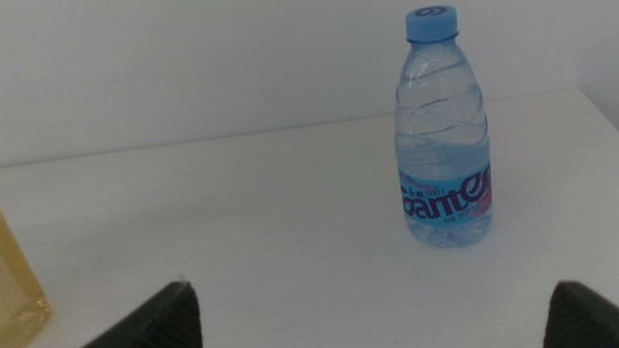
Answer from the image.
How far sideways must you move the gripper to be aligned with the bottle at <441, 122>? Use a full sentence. Measured sideways from the fingers, the position of the bottle at <441, 122> is 5.7cm to the right.
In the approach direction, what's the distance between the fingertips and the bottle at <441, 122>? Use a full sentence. Measured along the approach axis, the fingertips are short of the bottle at <441, 122> by 25.7cm.
